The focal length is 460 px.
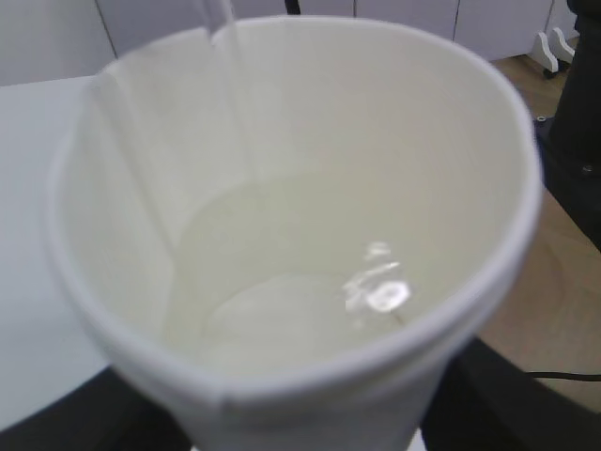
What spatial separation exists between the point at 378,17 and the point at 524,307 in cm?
110.4

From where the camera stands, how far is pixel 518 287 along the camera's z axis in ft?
3.964

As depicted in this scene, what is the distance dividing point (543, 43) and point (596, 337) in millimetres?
1365

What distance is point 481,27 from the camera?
1.844m

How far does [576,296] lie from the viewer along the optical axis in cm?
117.4

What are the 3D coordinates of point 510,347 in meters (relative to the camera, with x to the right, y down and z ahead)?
(0.492, 0.321, 1.092)

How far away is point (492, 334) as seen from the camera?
1118mm

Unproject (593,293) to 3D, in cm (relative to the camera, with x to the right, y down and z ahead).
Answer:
(74.0, 21.0, 117.6)

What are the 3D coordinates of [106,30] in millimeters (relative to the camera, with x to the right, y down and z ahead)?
(-586, -543, 1409)

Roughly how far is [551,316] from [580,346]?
0.296ft

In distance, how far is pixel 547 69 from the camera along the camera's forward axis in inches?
77.97

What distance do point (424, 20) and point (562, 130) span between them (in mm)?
1527

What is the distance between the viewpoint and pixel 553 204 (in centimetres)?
141.6

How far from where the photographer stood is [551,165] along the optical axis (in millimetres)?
382

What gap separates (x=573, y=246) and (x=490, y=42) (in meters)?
1.007

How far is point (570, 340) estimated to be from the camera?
109.0 cm

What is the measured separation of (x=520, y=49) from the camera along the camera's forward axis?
6.546 ft
